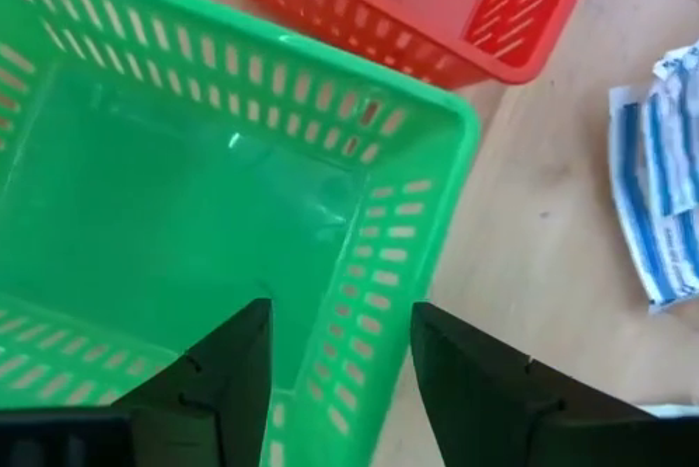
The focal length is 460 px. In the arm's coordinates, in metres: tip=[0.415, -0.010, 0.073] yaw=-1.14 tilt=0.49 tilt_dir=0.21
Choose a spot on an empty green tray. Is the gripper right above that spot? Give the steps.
Empty green tray: at (175, 225)
Spot straight below the gripper: (315, 313)
Gap right in the picture: about -0.050 m
Gap up in the picture: about 0.032 m
Picture right, in the arm's axes = (cos(yaw), sin(yaw)) = (cos(-1.14), sin(-1.14)) = (0.418, -0.909)
Picture up, in the arm's axes = (-sin(yaw), cos(yaw)) = (0.909, 0.418)
Move = gap right * picture right + gap up * picture up = -0.050 * (0.418, -0.909) + 0.032 * (0.909, 0.418) = (0.008, 0.059) m
Goal = tip + move = (0.415, -0.010) + (0.008, 0.059) = (0.423, 0.049) m
Distance to move = sqrt(0.008^2 + 0.059^2) = 0.060 m
Lined up (within 0.02 m)? 0.060 >= 0.02, so no
